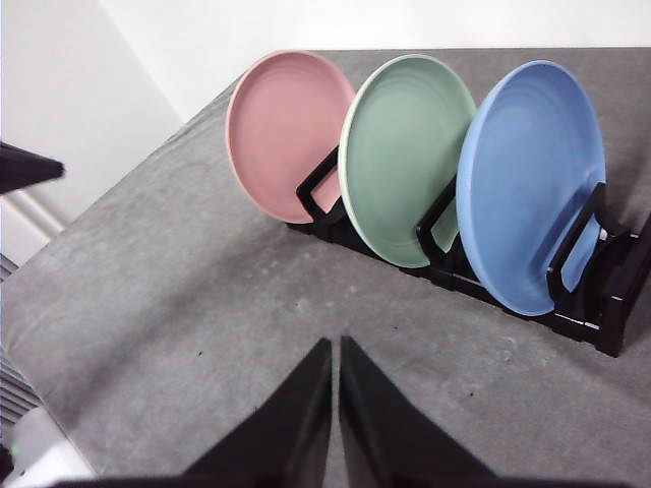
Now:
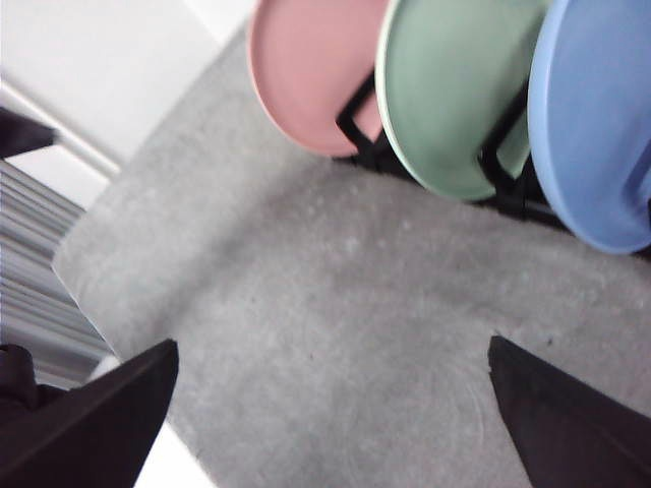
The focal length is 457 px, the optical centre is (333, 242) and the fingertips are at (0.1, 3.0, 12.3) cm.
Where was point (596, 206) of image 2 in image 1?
[509, 276]
